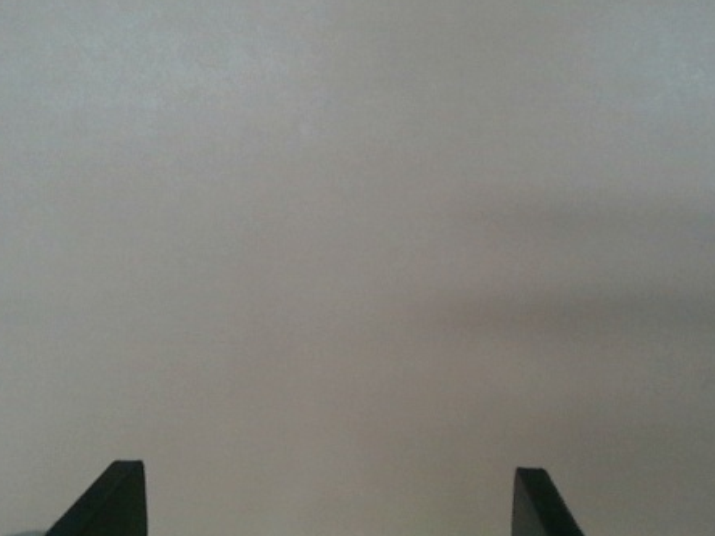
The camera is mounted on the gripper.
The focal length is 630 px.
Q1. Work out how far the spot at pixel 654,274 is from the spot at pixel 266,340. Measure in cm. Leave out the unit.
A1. 38.7

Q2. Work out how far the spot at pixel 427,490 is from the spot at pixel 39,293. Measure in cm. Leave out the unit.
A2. 44.9

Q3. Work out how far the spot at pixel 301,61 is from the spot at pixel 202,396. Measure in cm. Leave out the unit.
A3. 35.0

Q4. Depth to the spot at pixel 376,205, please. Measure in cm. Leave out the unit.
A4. 59.7

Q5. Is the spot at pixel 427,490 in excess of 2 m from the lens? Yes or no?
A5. No.

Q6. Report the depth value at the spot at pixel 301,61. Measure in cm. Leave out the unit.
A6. 57.2

